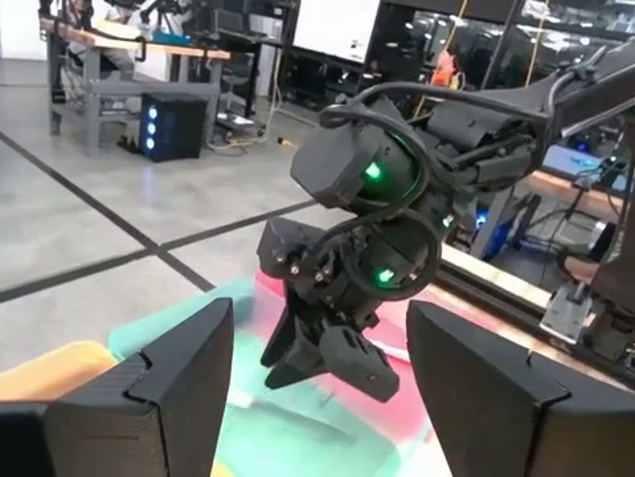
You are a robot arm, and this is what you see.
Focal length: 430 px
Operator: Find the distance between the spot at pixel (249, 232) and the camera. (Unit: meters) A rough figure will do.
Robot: 2.48
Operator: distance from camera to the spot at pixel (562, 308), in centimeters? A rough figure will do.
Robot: 72
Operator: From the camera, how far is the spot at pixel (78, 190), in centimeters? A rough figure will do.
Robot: 243
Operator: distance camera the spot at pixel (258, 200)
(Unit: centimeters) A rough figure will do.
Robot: 292
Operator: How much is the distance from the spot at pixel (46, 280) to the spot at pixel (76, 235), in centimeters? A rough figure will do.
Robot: 39
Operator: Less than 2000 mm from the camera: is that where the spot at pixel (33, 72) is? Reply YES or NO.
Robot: NO
